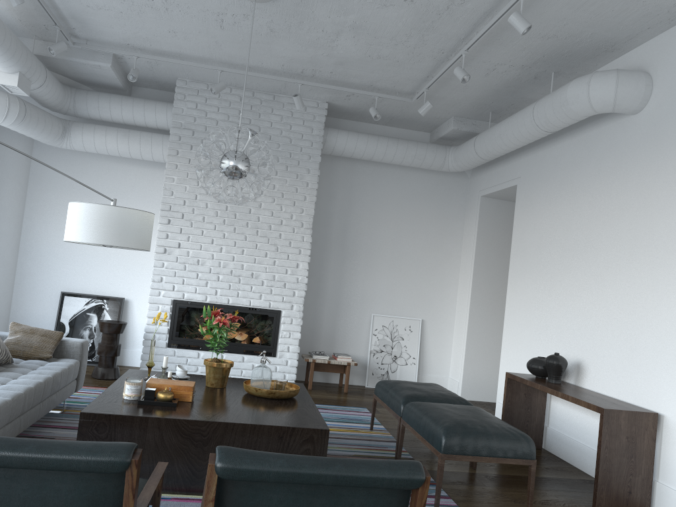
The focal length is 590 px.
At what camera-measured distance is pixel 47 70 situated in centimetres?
557

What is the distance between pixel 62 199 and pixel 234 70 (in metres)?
2.59

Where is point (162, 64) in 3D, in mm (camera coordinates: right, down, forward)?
(-1785, -1927, 5963)

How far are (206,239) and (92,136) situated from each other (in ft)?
5.35

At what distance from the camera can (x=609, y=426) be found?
143 inches

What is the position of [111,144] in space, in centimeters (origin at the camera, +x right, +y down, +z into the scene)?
(-243, -118, 630)

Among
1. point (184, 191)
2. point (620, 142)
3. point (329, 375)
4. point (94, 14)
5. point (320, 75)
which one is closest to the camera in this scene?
point (620, 142)

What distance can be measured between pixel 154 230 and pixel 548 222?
431cm

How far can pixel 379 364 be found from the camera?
712 centimetres

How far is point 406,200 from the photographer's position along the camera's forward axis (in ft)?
24.0

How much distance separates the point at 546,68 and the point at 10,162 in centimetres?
554

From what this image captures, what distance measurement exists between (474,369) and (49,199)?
5296 mm

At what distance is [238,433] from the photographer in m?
3.13

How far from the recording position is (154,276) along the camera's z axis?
6.21 meters

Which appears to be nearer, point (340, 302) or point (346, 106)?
point (346, 106)

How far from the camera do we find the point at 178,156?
248 inches

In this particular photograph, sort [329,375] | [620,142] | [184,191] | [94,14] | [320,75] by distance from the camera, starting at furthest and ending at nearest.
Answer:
[329,375] > [184,191] > [320,75] > [94,14] > [620,142]

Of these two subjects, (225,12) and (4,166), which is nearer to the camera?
(225,12)

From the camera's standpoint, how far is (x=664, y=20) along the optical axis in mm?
3969

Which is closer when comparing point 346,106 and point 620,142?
point 620,142

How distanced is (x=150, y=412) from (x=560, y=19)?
3.72 metres

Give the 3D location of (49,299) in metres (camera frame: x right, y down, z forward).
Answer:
(-3.25, 0.52, 6.59)

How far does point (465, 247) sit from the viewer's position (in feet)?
24.0
